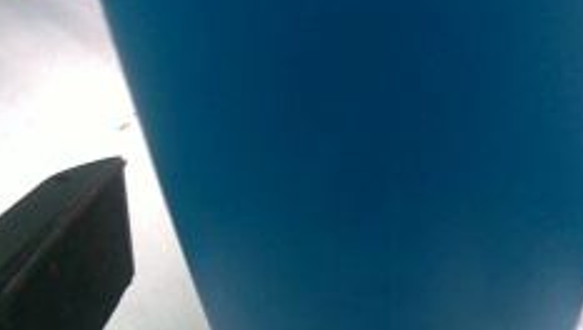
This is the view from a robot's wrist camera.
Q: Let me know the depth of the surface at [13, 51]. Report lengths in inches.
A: 13.3 in.
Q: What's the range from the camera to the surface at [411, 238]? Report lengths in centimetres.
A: 6.6 cm.
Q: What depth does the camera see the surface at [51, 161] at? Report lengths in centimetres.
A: 25.2 cm.
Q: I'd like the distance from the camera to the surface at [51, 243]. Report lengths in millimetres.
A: 71 mm.
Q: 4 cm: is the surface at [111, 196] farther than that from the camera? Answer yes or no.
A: Yes.
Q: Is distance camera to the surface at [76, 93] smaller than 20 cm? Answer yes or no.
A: No.
